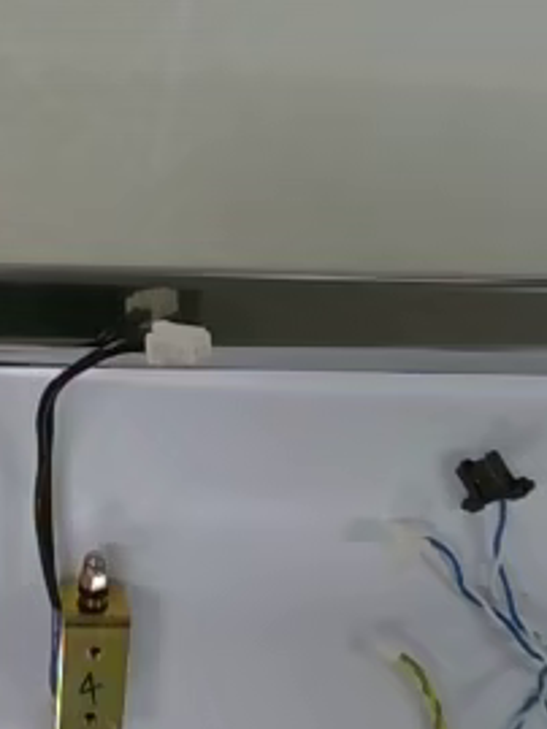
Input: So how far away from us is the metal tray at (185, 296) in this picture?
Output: 16.5 cm.
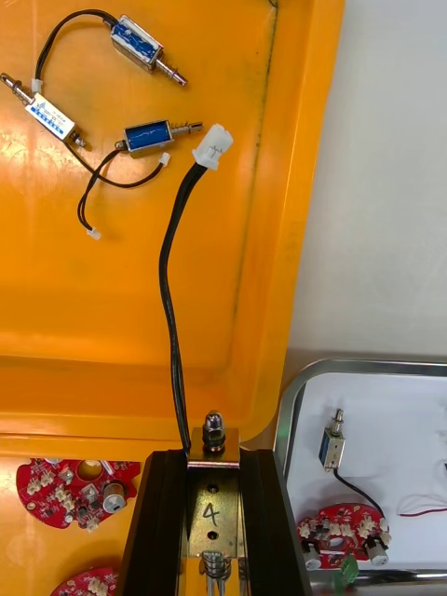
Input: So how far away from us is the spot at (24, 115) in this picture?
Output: 23.7 cm.
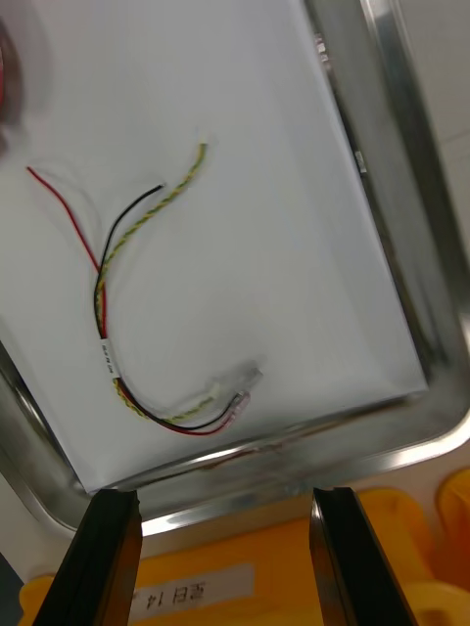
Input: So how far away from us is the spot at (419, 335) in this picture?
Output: 19.2 cm.
